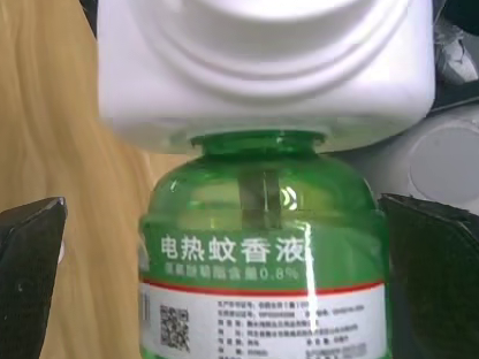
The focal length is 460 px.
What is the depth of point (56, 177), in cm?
31.8
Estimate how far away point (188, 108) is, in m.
0.07
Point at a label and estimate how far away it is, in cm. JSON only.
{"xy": [236, 304], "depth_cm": 6.9}
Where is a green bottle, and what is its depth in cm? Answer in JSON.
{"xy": [264, 264], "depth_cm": 6.9}
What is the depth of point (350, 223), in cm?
7.5
